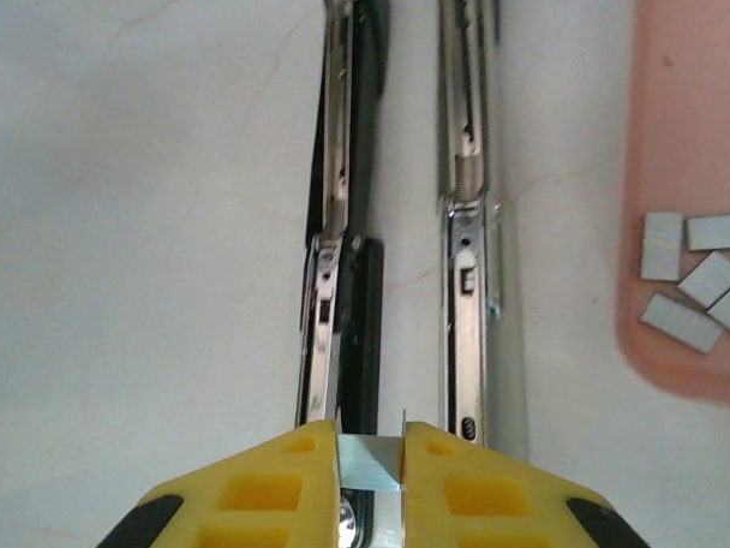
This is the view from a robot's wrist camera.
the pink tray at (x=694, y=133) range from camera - 17.8 cm
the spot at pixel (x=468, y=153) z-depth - 18.9 cm
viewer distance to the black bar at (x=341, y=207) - 21.5 cm
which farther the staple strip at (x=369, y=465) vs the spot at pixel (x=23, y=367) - the spot at pixel (x=23, y=367)
